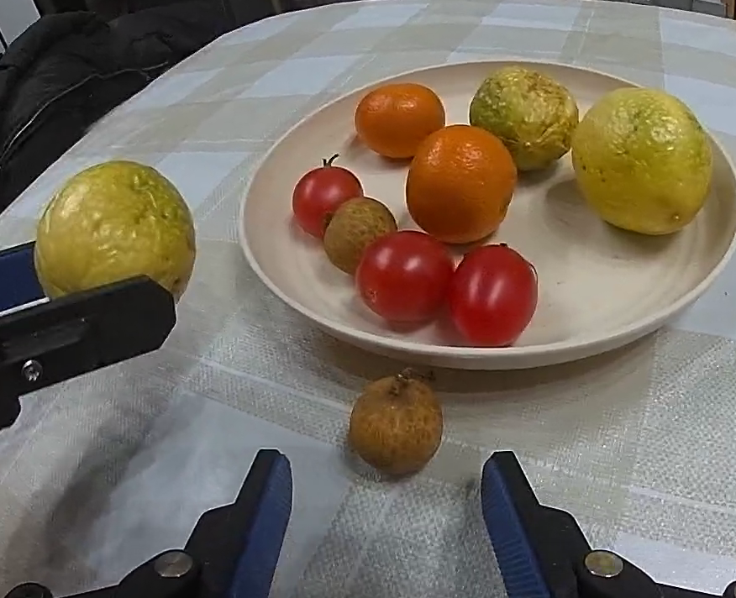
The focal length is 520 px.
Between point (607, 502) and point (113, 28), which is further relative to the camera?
point (113, 28)

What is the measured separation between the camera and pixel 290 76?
0.375m

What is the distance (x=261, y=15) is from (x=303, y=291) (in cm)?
224.7

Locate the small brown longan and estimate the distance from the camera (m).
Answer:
[396,424], 0.127 m

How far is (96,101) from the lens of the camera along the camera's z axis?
0.715 meters

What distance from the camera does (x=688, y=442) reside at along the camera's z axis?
0.123 meters

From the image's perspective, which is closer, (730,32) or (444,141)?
(444,141)

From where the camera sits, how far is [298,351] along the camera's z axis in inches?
7.06

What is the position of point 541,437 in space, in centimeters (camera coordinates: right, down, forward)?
(4.9, 3.9, 13.8)

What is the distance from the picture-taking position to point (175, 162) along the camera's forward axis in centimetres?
31.5

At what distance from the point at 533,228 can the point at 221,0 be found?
2.110m

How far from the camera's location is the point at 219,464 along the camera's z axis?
0.154 m

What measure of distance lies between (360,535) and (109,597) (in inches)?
2.92

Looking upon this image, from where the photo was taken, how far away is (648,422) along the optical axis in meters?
0.131

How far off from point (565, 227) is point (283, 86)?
0.846ft

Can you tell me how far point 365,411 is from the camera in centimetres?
13.1

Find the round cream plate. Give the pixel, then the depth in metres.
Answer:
(612,280), 0.167 metres

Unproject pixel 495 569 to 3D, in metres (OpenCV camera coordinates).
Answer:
(0.032, 0.068, 0.115)

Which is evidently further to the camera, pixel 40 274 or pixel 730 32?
pixel 730 32
